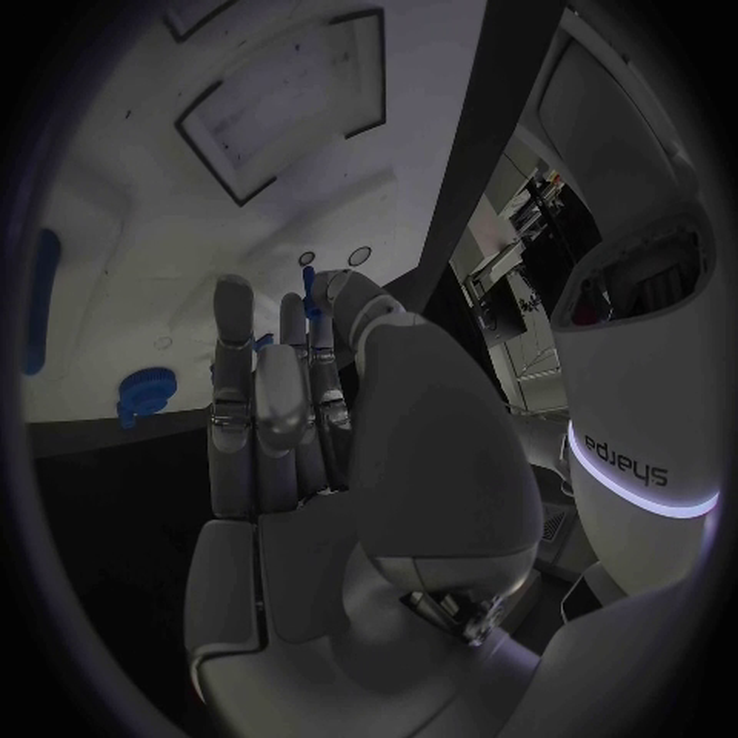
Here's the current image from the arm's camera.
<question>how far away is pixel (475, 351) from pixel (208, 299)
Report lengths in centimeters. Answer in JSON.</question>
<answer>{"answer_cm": 147.6}</answer>
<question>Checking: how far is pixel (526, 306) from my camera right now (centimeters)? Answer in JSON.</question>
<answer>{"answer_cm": 256.6}</answer>
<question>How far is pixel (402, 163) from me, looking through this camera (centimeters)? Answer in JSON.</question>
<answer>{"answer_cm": 10.5}</answer>
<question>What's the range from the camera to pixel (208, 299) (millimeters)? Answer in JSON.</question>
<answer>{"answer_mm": 113}</answer>
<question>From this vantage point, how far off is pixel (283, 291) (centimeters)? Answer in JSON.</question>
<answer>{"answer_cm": 15.7}</answer>
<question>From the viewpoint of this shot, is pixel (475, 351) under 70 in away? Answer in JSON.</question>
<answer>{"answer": true}</answer>
